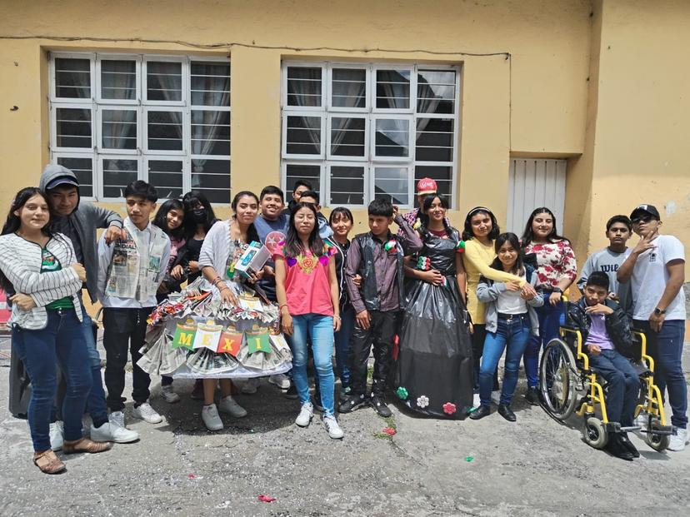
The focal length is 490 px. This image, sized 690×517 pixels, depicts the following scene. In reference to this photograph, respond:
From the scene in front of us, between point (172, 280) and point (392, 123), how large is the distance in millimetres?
4043

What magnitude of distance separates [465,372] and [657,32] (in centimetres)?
549

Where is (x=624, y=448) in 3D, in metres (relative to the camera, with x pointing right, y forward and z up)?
(1.97, 3.48, -1.34)

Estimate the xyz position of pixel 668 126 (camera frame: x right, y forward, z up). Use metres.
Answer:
(4.24, 6.46, 1.73)

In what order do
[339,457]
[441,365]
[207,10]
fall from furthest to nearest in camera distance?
[207,10] → [441,365] → [339,457]

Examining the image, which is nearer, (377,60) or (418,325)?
(418,325)

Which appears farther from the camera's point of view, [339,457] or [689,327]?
[689,327]

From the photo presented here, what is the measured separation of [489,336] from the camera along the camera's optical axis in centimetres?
410

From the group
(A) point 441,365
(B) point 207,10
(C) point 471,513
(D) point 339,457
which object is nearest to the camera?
(C) point 471,513

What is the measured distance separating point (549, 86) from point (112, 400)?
6.36m

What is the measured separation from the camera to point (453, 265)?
426 cm

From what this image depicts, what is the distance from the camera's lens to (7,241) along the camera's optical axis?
2.87 m

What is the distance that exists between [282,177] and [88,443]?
427 cm

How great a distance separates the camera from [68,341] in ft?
10.2

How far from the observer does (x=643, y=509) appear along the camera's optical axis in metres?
2.85

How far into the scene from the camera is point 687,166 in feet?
21.3

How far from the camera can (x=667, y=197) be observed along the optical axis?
257 inches

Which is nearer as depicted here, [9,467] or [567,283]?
[9,467]

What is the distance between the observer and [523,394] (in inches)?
185

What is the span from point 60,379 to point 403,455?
7.92 feet

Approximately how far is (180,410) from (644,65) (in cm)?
687

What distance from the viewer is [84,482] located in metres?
2.96

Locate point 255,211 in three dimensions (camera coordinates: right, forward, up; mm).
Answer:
(-701, 3857, 365)
